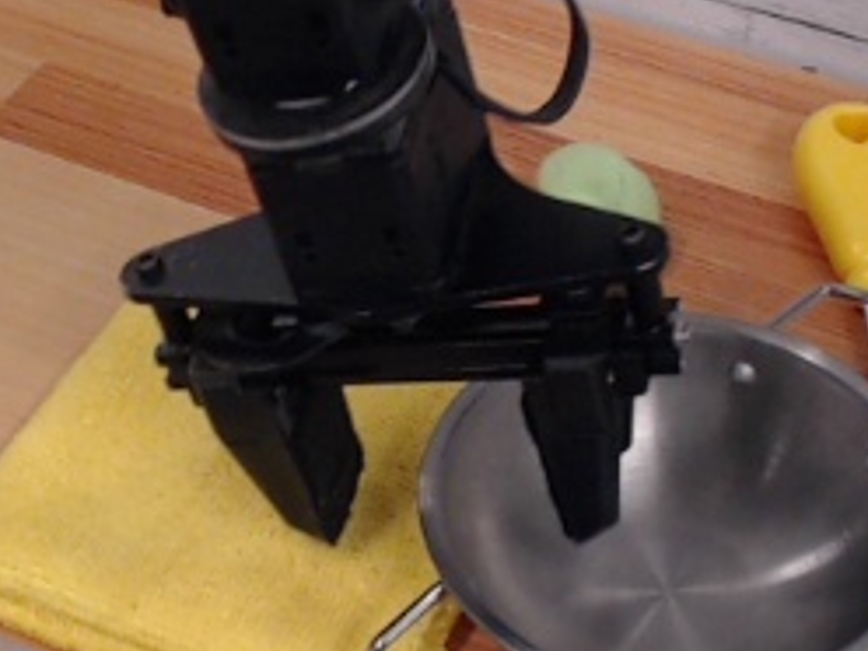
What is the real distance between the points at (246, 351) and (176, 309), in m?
0.017
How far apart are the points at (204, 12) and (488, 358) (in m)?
0.091
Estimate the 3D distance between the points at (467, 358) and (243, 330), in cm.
4.2
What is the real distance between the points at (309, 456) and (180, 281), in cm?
4.5
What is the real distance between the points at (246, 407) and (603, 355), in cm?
7.0
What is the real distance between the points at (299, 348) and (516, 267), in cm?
5.0
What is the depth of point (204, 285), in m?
0.391
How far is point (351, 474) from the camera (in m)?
0.435
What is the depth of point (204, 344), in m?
0.401
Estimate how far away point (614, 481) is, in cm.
39.6
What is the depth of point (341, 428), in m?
0.431
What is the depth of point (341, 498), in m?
0.429
